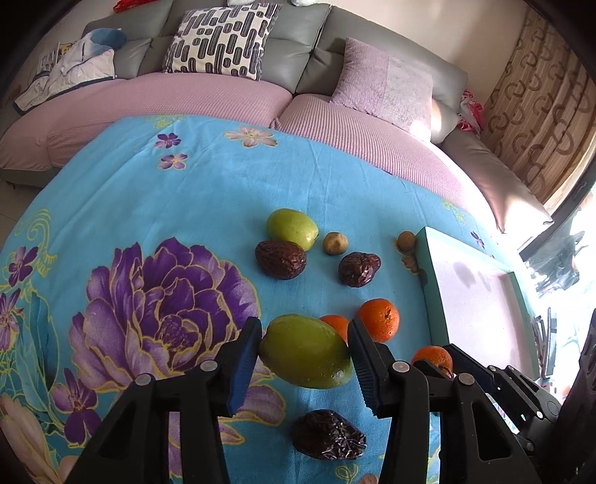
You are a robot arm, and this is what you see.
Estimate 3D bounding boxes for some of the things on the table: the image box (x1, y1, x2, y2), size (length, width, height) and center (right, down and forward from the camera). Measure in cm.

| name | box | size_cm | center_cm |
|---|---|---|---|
| dark red dried date | [290, 410, 366, 460] | [5.7, 3.3, 2.9] | [2.0, 12.8, 10.8] |
| dark red dried date | [255, 241, 307, 280] | [4.3, 2.7, 2.4] | [-1.6, 1.6, 19.1] |
| dark red dried date | [338, 252, 381, 287] | [4.7, 3.1, 2.6] | [6.1, 2.7, 21.0] |

